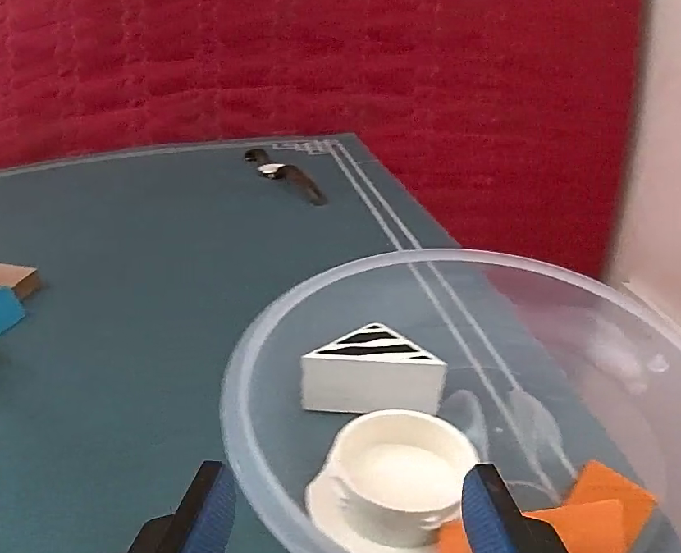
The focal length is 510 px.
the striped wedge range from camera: 0.21 m.
